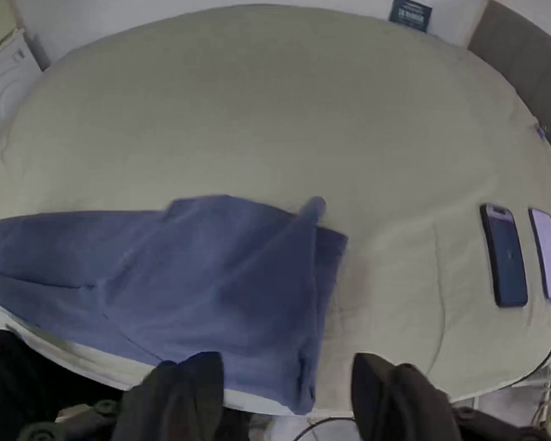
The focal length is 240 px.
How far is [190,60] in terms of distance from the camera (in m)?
0.429

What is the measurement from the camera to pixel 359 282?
22.4 cm

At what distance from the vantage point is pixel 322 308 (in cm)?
20.8

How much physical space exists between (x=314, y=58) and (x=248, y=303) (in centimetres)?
47.4

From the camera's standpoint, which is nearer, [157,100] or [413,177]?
[413,177]

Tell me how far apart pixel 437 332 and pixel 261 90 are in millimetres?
414

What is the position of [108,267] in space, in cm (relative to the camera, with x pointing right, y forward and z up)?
(-19.3, 22.9, -4.8)

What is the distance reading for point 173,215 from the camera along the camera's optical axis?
9.99 inches

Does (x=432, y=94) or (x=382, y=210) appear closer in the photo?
(x=382, y=210)

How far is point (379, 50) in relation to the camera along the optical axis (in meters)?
0.468

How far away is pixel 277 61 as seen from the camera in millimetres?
409

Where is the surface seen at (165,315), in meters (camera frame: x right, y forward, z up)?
(-0.111, 0.207, -0.090)

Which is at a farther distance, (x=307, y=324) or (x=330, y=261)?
(x=330, y=261)

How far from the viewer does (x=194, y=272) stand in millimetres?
225

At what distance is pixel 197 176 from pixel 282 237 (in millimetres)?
136

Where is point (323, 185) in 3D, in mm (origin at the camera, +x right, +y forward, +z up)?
(56, 274, 42)

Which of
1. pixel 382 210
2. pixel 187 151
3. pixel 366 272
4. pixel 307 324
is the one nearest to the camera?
pixel 307 324

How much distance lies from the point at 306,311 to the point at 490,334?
9.51 inches

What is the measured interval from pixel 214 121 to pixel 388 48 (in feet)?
1.672

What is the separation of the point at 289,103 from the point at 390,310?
1.025ft

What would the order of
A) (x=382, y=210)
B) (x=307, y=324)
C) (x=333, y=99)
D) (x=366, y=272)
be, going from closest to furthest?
(x=307, y=324) < (x=366, y=272) < (x=382, y=210) < (x=333, y=99)

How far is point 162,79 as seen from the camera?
39.6 centimetres

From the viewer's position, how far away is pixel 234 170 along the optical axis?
28.6cm
